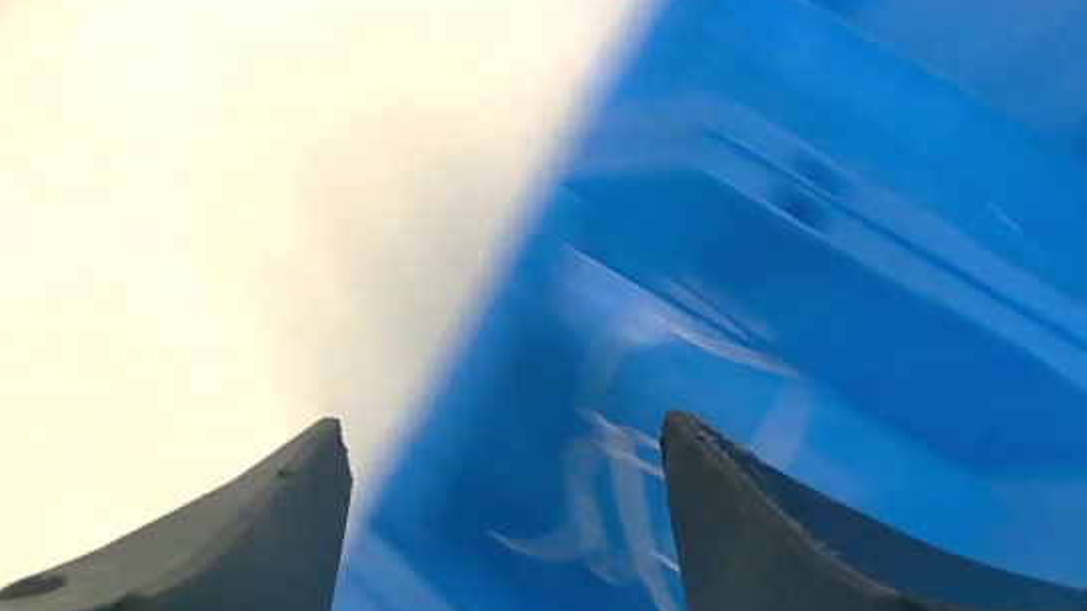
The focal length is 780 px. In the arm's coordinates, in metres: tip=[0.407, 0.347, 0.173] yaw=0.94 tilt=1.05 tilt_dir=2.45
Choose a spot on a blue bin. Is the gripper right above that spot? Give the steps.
Blue bin: pixel (911, 251)
Spot straight below the gripper: (474, 449)
Gap right in the picture ≈ 0.115 m
Gap up in the picture ≈ 0.052 m
Picture right, in the arm's axes = (cos(yaw), sin(yaw)) = (cos(0.94), sin(0.94)) = (0.590, 0.808)
Picture up, in the arm's axes = (-sin(yaw), cos(yaw)) = (-0.808, 0.590)
Move = gap right × picture right + gap up × picture up = 0.115 × (0.590, 0.808) + 0.052 × (-0.808, 0.590) = (0.026, 0.124) m
New position = tip + move = (0.407, 0.347) + (0.026, 0.124) = (0.433, 0.471) m
Length of the move = √(0.026² + 0.124²) = 0.127 m
Lined up (within 0.02 m)? 0.127 ≥ 0.02, so no
